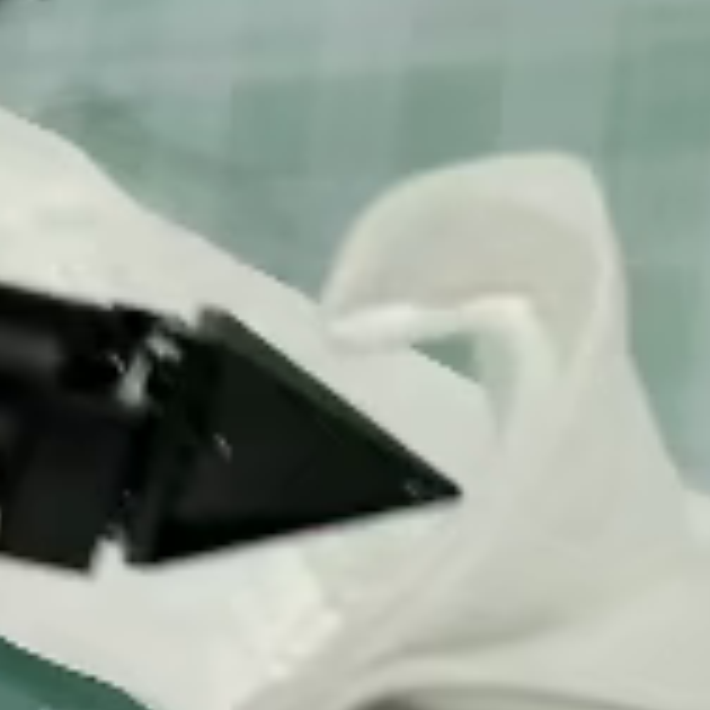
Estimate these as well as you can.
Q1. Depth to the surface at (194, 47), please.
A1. 22.1 inches

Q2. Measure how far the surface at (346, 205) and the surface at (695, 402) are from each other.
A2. 6.1 inches

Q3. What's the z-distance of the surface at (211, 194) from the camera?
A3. 21.2 inches

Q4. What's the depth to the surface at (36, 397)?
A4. 13.1 inches

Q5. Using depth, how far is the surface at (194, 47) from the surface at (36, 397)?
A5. 10.5 inches

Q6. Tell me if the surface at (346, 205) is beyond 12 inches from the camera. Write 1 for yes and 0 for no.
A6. 1

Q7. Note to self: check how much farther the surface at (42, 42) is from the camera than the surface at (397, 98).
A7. 3.6 inches

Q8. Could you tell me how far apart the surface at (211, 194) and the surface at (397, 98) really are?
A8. 3.4 inches

